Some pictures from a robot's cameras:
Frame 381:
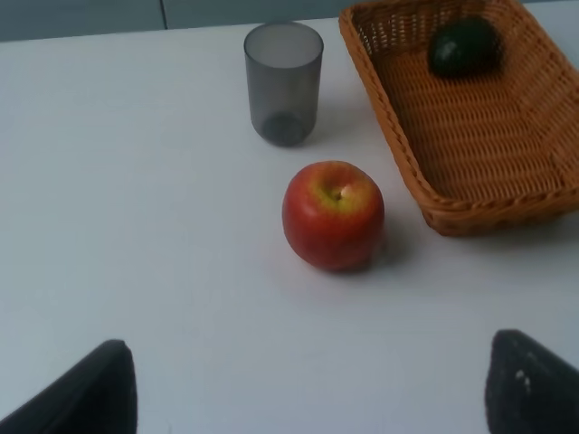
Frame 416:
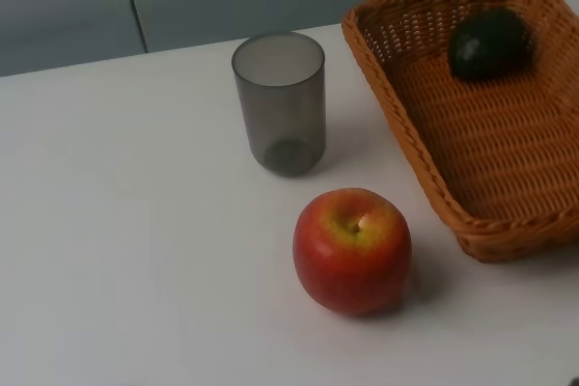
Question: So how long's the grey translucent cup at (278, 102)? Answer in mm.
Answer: Along its longest axis, the grey translucent cup at (278, 102) measures 106 mm.

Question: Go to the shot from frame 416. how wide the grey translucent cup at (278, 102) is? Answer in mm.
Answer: To grasp the grey translucent cup at (278, 102), the gripper must open about 62 mm.

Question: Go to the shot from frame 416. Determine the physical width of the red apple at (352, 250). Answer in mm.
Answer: The width of the red apple at (352, 250) is 74 mm.

